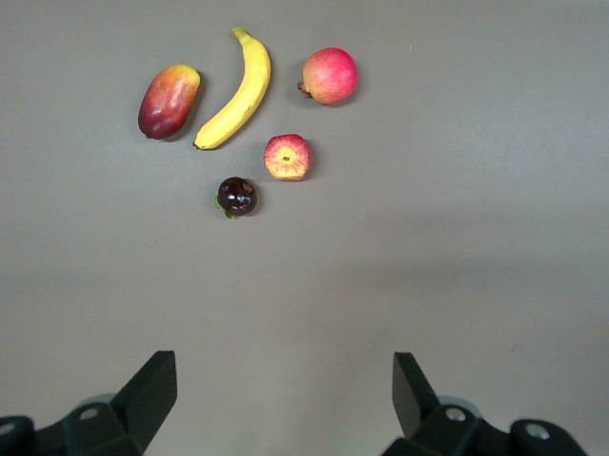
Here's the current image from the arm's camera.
Query: Alignment to the small dark fruit, two components please: lateral and vertical. In cm, please.
Result: 9.4 to the left and 7.7 up
Query: How far does the TCP still need to travel forward to reach the level of the small dark fruit? In cm, please. Just the number.
Result: 39.8
